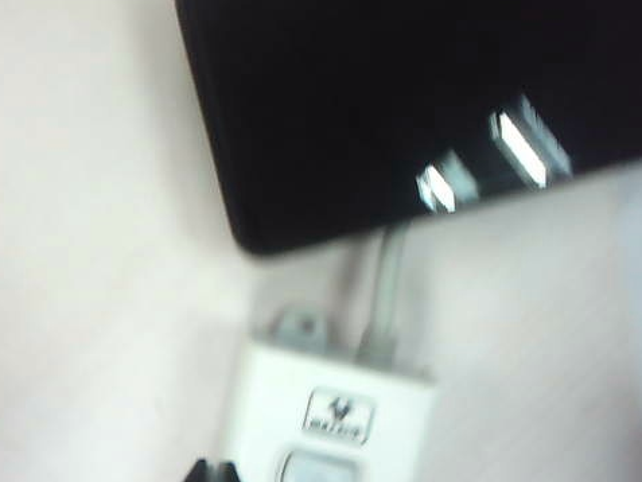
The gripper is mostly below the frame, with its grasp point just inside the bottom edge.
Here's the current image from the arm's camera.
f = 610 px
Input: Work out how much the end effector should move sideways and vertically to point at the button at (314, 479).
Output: Move the gripper 0.8 inches to the right and 2.5 inches down.
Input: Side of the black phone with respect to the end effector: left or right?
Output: From what I can see, right.
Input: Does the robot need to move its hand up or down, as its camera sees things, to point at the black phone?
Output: Looks like up.
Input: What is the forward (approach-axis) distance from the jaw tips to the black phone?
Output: Looks like 4.1 inches.
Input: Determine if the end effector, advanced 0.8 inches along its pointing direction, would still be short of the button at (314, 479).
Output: Yes
